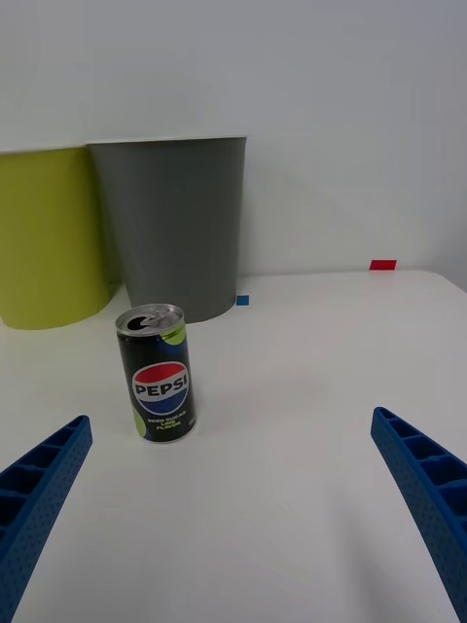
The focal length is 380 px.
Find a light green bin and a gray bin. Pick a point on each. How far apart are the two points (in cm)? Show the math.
Light green bin: pixel (48, 239), depth ≈ 47.7 cm
Gray bin: pixel (175, 224), depth ≈ 44.9 cm
Gap across the image ≈ 16.5 cm
Depth gap = 47.7 - 44.9 = 2.8 cm
Total distance = √(gap across the image² + depth gap²) = √(16.5² + 2.8²) = 16.7 cm
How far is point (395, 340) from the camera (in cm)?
44.8
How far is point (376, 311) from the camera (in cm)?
52.1
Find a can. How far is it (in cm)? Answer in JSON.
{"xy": [157, 372], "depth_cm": 28.3}
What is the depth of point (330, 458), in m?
0.29
